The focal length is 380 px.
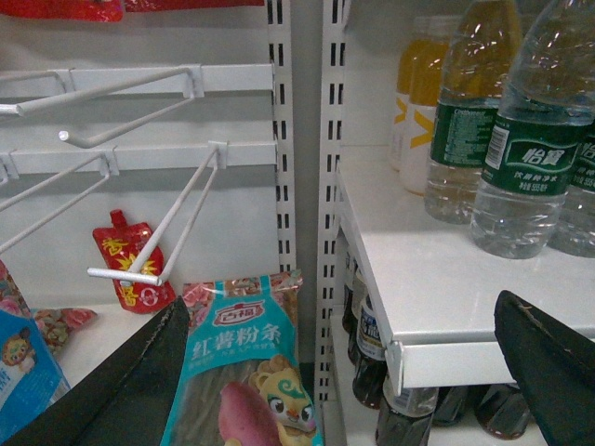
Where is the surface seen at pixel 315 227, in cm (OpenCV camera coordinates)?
(1.6, -0.9, 62.5)

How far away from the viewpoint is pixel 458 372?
246 mm

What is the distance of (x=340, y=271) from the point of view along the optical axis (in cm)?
65.6

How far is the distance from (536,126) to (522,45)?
2.32 inches

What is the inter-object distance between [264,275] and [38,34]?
1.431 feet

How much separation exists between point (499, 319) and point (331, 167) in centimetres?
47.6

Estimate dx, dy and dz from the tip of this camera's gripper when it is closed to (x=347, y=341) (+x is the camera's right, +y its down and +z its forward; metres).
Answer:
(0.062, 0.164, 0.541)

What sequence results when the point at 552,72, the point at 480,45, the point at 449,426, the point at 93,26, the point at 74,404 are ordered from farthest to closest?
1. the point at 449,426
2. the point at 93,26
3. the point at 480,45
4. the point at 552,72
5. the point at 74,404

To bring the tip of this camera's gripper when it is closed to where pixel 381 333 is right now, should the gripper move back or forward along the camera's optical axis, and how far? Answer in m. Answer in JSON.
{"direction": "forward", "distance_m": 0.174}

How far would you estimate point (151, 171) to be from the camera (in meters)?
0.523

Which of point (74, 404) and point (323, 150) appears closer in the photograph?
point (74, 404)

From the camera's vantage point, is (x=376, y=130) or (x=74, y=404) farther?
(x=376, y=130)

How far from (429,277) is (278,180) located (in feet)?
1.062

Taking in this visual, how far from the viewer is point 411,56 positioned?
409mm

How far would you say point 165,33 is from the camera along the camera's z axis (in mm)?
439

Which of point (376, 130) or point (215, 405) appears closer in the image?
point (215, 405)

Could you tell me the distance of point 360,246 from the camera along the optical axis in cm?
36.5

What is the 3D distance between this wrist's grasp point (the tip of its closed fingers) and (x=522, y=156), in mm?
250

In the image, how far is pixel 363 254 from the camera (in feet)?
1.148

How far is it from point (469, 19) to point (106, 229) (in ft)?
1.757

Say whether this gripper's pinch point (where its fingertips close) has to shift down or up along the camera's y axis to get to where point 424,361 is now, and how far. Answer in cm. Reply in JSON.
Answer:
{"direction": "down", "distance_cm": 6.2}

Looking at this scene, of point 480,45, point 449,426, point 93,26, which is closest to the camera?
point 480,45

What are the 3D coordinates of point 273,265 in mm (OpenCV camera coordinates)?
(-54, 56, 640)

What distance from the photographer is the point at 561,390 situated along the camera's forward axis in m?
0.079

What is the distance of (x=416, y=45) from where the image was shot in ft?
1.331

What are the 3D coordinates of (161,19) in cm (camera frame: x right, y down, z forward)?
(-16.6, -24.7, 43.1)
